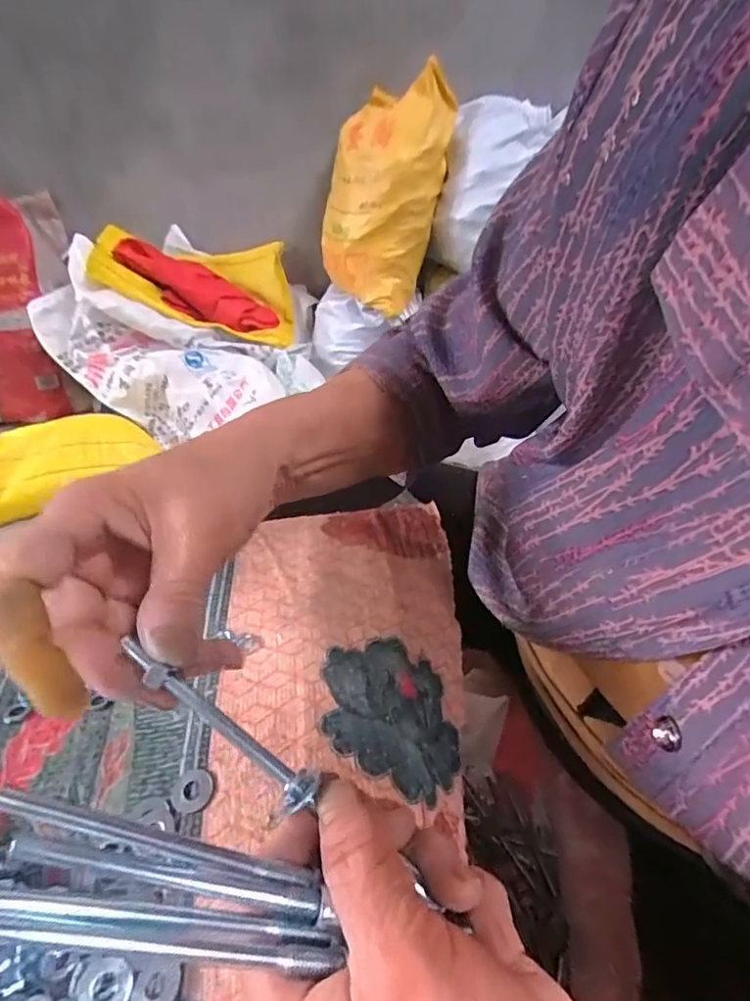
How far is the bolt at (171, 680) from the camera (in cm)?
19.4
